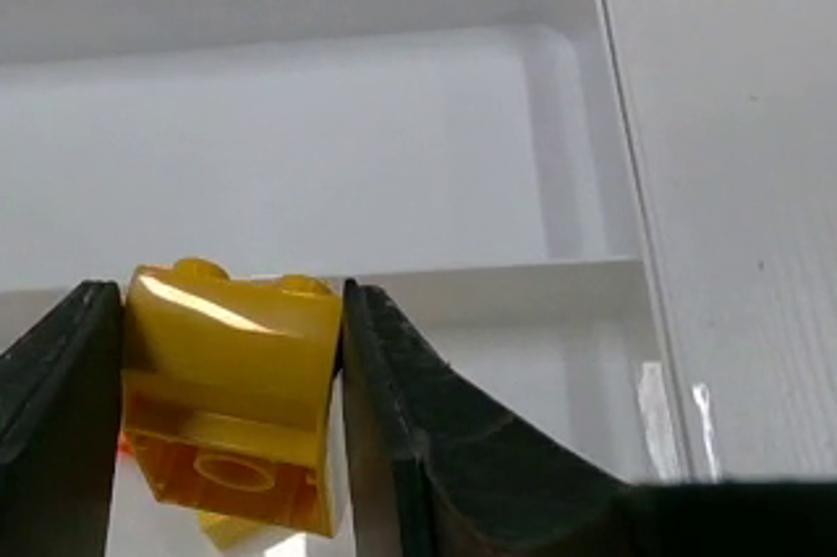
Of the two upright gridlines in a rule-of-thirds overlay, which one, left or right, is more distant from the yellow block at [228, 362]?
right
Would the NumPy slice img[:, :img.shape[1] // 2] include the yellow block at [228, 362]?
yes
